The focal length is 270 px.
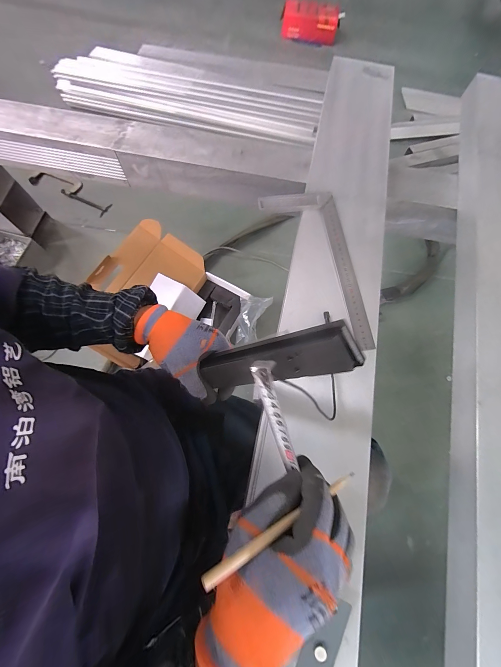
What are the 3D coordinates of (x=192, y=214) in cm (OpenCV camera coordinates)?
(-25.3, -51.7, 115.5)

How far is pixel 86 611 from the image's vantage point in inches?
8.33

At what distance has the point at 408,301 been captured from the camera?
1.080m

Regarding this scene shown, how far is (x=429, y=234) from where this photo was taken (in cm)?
63.7

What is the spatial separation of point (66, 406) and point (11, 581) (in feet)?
0.345

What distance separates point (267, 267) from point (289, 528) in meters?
0.981

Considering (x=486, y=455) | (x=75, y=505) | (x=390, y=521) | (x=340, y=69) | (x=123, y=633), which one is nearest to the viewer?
(x=75, y=505)

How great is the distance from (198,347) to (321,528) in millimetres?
221

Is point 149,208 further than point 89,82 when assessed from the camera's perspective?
No

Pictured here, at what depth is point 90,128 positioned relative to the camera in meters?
0.607

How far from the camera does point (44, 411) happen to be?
0.198 metres

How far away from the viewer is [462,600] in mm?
330

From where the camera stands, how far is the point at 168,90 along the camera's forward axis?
1.299m

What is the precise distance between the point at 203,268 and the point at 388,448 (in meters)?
0.911

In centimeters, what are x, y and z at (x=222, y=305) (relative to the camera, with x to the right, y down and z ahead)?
(-10.9, -10.7, 102.4)

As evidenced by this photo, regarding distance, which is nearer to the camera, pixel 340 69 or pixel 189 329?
pixel 189 329

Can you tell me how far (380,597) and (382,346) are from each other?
80.4 centimetres

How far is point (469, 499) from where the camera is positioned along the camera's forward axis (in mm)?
361

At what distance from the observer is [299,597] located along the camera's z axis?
0.186m

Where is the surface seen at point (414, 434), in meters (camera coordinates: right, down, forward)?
(0.548, 0.337, 0.894)

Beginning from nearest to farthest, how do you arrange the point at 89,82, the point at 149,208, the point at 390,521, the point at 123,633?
the point at 123,633
the point at 390,521
the point at 149,208
the point at 89,82

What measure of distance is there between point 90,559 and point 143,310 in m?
0.246

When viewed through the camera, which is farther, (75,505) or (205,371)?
(205,371)
